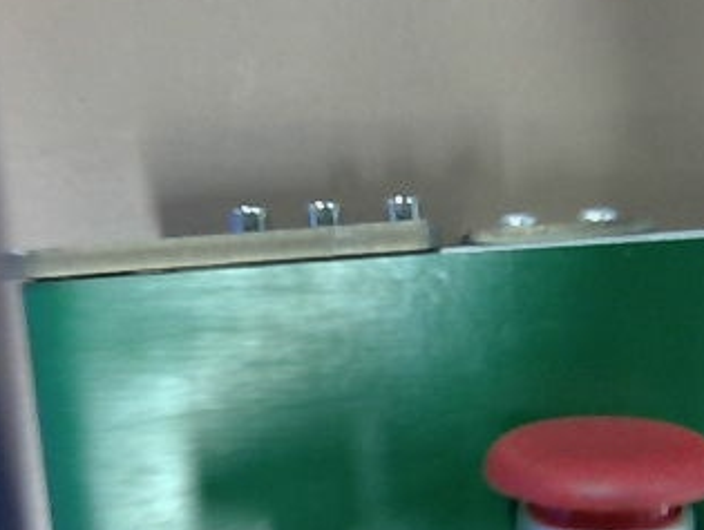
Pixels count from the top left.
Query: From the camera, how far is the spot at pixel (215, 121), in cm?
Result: 28.6 cm
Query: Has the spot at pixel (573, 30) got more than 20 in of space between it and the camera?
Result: No
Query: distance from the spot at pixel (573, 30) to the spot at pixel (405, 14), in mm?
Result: 45 mm
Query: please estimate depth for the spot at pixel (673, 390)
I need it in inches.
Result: 7.7 in
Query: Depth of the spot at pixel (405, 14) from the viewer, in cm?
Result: 28.5 cm
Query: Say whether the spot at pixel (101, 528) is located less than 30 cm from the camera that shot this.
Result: Yes
